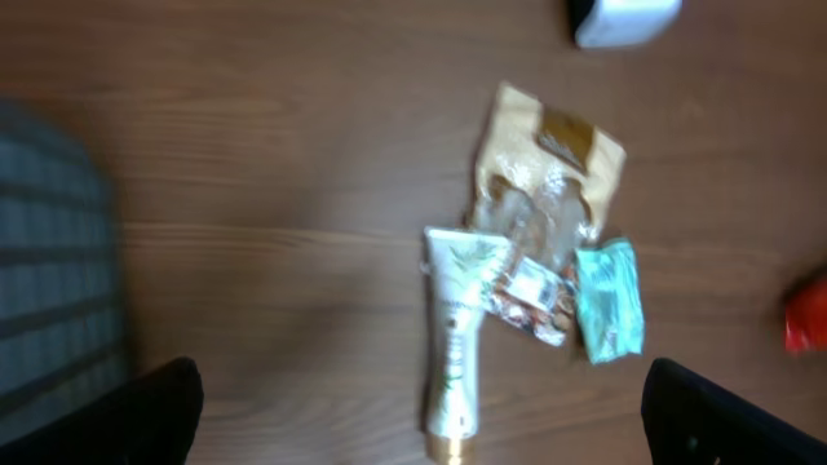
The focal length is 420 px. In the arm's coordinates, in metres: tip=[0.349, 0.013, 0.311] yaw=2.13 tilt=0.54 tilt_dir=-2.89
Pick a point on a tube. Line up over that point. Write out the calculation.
Tube: pixel (467, 256)
Going straight down, the gripper lands at: (355, 282)
Error right in the image ≈ 0.104 m
Error up in the image ≈ 0.027 m
Image right, in the arm's axes = (cos(yaw), sin(yaw)) = (cos(2.13), sin(2.13)) = (-0.531, 0.848)
Image up, in the arm's axes = (-sin(yaw), cos(yaw)) = (-0.848, -0.531)
Move = error right × image right + error up × image up = 0.104 × (-0.531, 0.848) + 0.027 × (-0.848, -0.531) = (-0.078, 0.074) m
New position = tip + move = (0.349, 0.013) + (-0.078, 0.074) = (0.271, 0.087) m
Distance to move = √((-0.078)² + 0.074²) = 0.108 m
Lined up before moving (within 0.02 m)? 0.108 ≥ 0.02, so no
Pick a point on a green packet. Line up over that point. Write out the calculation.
Green packet: pixel (610, 310)
Going straight down, the gripper lands at: (355, 282)
Error right in the image ≈ 0.256 m
Error up in the image ≈ -0.027 m
Image right, in the arm's axes = (cos(yaw), sin(yaw)) = (cos(2.13), sin(2.13)) = (-0.531, 0.848)
Image up, in the arm's axes = (-sin(yaw), cos(yaw)) = (-0.848, -0.531)
Move = error right × image right + error up × image up = 0.256 × (-0.531, 0.848) + (-0.027) × (-0.848, -0.531) = (-0.113, 0.231) m
New position = tip + move = (0.349, 0.013) + (-0.113, 0.231) = (0.236, 0.244) m
Distance to move = √((-0.113)² + 0.231²) = 0.257 m
Lined up before moving (within 0.02 m)? 0.257 ≥ 0.02, so no
